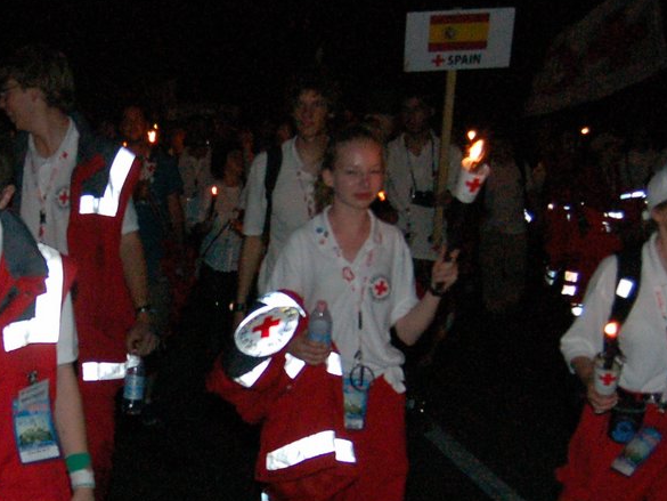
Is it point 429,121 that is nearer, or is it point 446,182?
point 446,182

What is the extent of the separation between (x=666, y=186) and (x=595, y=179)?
9.47 meters

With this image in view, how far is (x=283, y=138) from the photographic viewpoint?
34.0 feet

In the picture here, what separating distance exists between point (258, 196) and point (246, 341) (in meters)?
2.02

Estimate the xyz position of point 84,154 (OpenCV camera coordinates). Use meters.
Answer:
(-1.12, -0.44, 6.45)

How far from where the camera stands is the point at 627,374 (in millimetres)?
5550

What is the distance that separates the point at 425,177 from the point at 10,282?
8184mm

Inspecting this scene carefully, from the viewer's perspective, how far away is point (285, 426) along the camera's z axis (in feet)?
18.5

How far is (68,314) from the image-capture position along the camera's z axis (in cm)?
444

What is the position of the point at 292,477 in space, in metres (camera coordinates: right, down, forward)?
(-0.16, 0.89, 5.60)

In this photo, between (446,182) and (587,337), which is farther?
(446,182)

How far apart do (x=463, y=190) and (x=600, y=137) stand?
12.6 meters

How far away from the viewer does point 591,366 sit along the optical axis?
5484mm

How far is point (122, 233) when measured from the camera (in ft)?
21.3

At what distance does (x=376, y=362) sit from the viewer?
567 centimetres

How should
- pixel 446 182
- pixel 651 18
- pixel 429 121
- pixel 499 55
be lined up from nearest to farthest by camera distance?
pixel 446 182 → pixel 499 55 → pixel 429 121 → pixel 651 18

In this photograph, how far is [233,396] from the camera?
576cm

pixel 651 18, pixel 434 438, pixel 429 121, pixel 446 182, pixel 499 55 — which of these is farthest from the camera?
pixel 651 18

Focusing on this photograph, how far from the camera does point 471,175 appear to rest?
5.28 metres

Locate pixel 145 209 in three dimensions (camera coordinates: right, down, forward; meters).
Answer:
(-1.24, -0.27, 9.40)

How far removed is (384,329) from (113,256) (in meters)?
1.47

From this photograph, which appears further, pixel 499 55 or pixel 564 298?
pixel 564 298

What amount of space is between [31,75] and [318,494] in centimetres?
229
